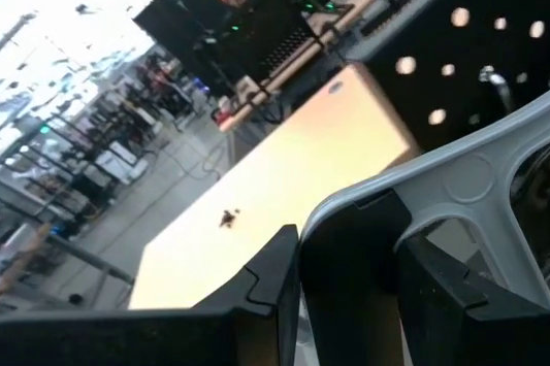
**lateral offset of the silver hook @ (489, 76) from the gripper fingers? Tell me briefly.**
49 millimeters to the right, more or less.

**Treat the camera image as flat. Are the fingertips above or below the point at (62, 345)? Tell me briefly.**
In the camera image, the fingertips are above the point at (62, 345).

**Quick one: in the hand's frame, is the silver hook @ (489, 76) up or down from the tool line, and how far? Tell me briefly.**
Around 51 millimeters up, I think.

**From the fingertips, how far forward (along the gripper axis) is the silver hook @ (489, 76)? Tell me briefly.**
Looks like 28 millimeters.

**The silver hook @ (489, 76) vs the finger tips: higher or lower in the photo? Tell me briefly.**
The silver hook @ (489, 76) is higher in the photo.

